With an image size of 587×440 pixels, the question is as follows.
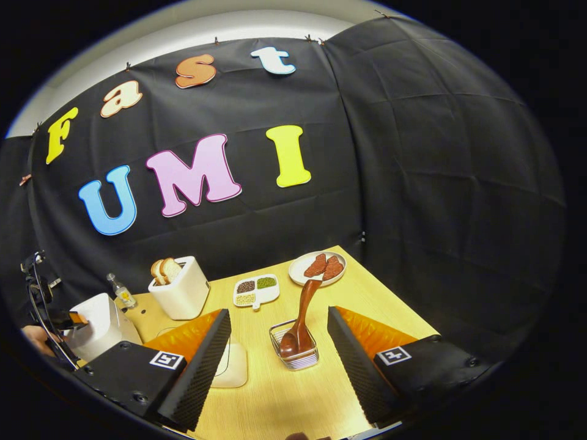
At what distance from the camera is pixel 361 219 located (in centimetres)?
99.4

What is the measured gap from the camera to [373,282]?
51.3 cm

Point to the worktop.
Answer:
(275, 397)

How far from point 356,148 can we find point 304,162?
30.0cm

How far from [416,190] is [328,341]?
703 mm

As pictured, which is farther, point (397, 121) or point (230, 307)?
point (397, 121)

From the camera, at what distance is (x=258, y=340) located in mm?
393

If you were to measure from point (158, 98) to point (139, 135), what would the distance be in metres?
0.222

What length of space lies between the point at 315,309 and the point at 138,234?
792mm

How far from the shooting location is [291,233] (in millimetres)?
884

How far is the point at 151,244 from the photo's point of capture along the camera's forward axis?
0.689 metres

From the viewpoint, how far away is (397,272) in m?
0.847

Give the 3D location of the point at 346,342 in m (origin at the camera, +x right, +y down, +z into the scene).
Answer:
(0.034, 0.083, 0.093)

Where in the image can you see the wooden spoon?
[299, 326]

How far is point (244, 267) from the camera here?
0.849 metres

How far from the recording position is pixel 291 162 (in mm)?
812

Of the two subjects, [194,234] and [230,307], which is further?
[194,234]

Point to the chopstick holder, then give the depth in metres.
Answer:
(295, 354), 0.265 metres

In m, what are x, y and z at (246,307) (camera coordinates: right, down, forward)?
(-0.139, 0.304, 0.532)

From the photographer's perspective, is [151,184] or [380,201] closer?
[151,184]
